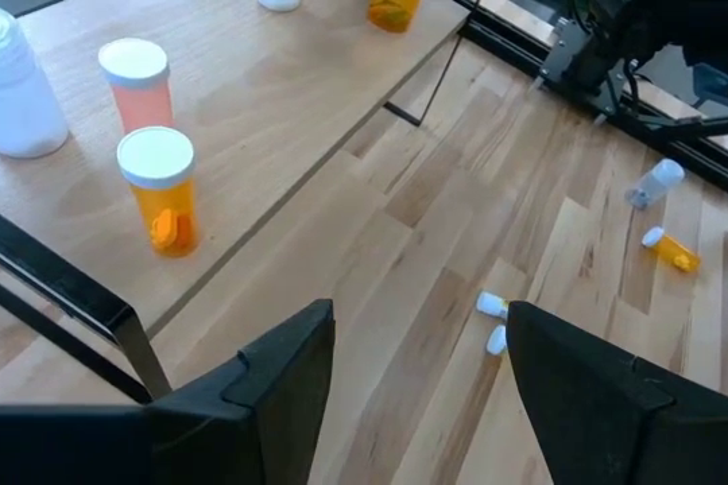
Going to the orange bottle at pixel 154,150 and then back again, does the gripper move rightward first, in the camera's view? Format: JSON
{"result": "no"}

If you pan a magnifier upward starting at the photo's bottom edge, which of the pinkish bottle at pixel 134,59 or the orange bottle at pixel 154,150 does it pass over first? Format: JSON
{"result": "the orange bottle"}

